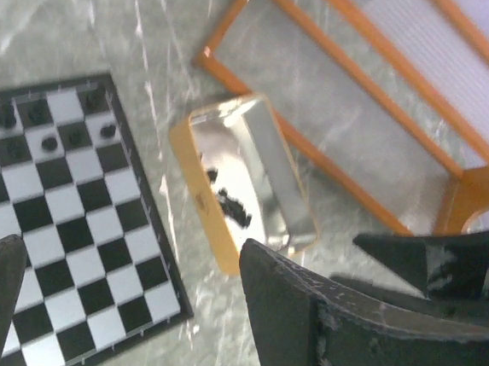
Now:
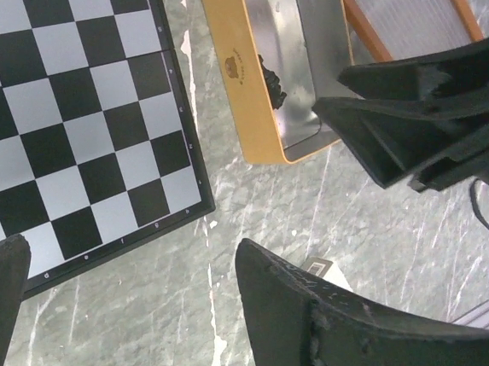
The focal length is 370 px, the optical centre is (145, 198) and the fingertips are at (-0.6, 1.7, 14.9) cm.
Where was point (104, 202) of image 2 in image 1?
[98, 317]
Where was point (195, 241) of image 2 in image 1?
[180, 344]
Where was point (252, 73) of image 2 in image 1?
[212, 206]
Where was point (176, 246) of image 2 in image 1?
[163, 350]
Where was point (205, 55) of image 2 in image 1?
[180, 193]
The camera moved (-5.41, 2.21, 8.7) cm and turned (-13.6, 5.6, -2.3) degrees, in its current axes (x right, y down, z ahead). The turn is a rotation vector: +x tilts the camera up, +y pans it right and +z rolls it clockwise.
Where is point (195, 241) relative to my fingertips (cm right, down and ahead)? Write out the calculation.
Match in image 1: (180, 344)
Lens distortion: small
Corrected for the turn = (180, 344) rotated by (13.6, -5.6, 2.3) degrees = (139, 250)
Parallax in x = 139 - 195 = -56 px
Pixels from centre = 139 - 145 = -6 px
Depth = (focal length * move right - pixels from centre * move ahead) / parallax = (370 * (-5.41) - (-6) * 8.7) / (-56) = (-2001.7 - (-52.2)) / (-56) = -1949.5 / (-56) = 34.8 cm
Right of the camera = (x - centre x) * depth / focal length = (195 - 145) * 34.8 / 370 = 4.7 cm
Down from the camera = (y - centre y) * depth / focal length = (241 - 198) * 34.8 / 370 = 4.0 cm
Offset = (right, down, depth) - fingertips = (4.7, 4.0, 34.8) - (-0.6, 1.7, 14.9) = (5.3, 2.3, 19.9) cm
If I closed now, would that point be between the fingertips? no
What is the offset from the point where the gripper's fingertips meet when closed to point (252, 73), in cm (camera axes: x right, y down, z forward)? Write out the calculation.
Match in image 1: (212, 206)
Lens distortion: small
Corrected for the turn = (212, 206) rotated by (13.6, -5.6, 2.3) degrees = (178, 119)
Parallax in x = 178 - 252 = -74 px
Pixels from centre = 178 - 145 = 33 px
Depth = (focal length * move right - pixels from centre * move ahead) / parallax = (370 * (-5.41) - 33 * 8.7) / (-74) = (-2001.7 - 287.1) / (-74) = -2288.8 / (-74) = 30.9 cm
Right of the camera = (x - centre x) * depth / focal length = (252 - 145) * 30.9 / 370 = 8.9 cm
Down from the camera = (y - centre y) * depth / focal length = (73 - 198) * 30.9 / 370 = -10.4 cm
Offset = (right, down, depth) - fingertips = (8.9, -10.4, 30.9) - (-0.6, 1.7, 14.9) = (9.5, -12.1, 16.0) cm
If I closed now, would that point be between the fingertips? no
